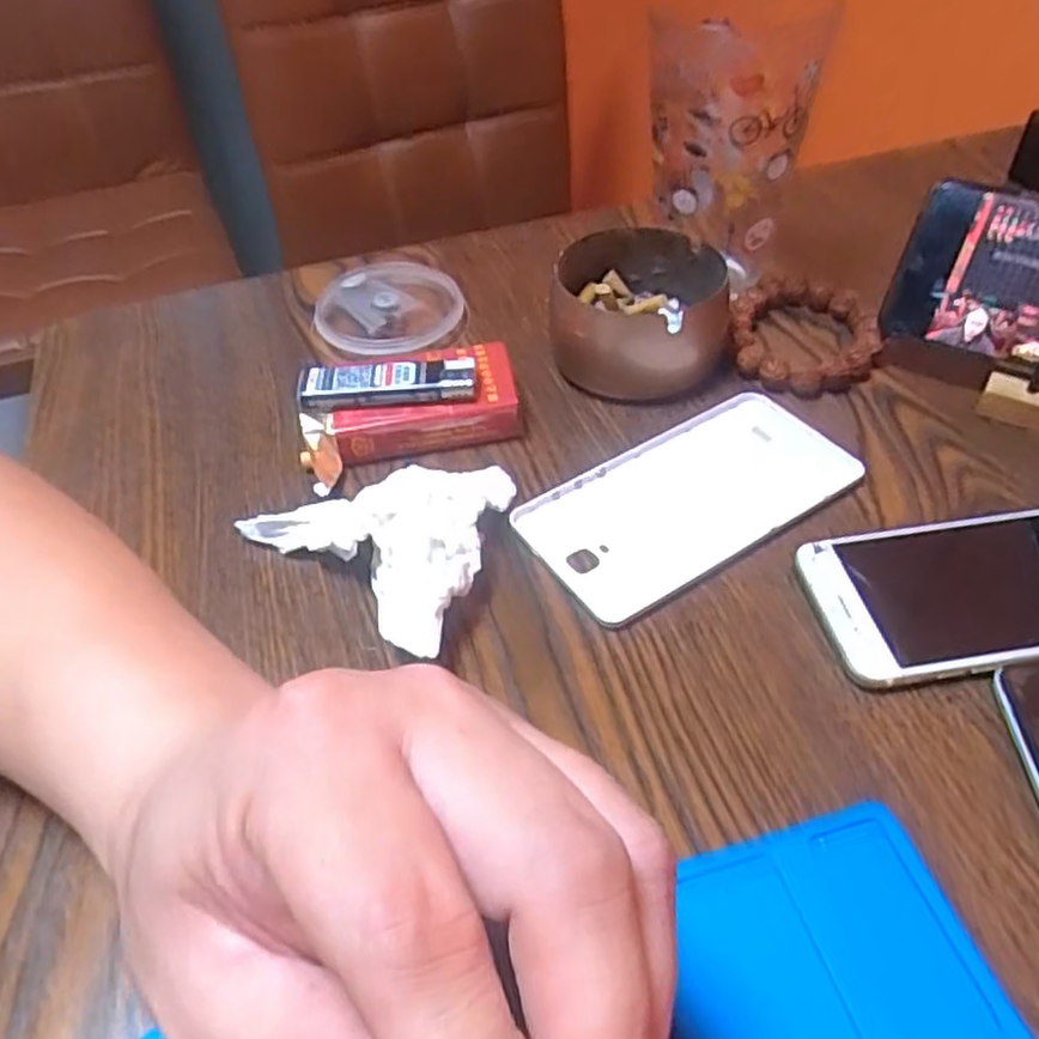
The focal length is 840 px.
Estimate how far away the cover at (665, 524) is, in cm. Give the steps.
Opposite edges: (555, 577), (810, 425)
Actual size ≈ 12.7 cm
Size in pixels = √((810 − 555)² + (577 − 425)²) = 297 px
Depth = focal length × actual size ÷ size in pixels = 840 × 12.7 ÷ 297 = 35.9 cm
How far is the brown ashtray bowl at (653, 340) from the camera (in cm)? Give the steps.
Opposite edges: (548, 314), (731, 314)
Actual size ≈ 9.1 cm
Size in pixels = 731 − 548 = 183 px
Depth = focal length × actual size ÷ size in pixels = 840 × 9.1 ÷ 183 = 41.8 cm
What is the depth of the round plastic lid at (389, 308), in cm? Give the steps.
Opposite edges: (313, 326), (462, 293)
Actual size ≈ 8.4 cm
Size in pixels = √((462 − 313)² + (326 − 293)²) = 153 px
Depth = focal length × actual size ÷ size in pixels = 840 × 8.4 ÷ 153 = 46.1 cm
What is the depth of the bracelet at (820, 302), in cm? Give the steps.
Opposite edges: (731, 334), (880, 334)
Actual size ≈ 7.6 cm
Size in pixels = 880 − 731 = 149 px
Depth = focal length × actual size ÷ size in pixels = 840 × 7.6 ÷ 149 = 42.8 cm
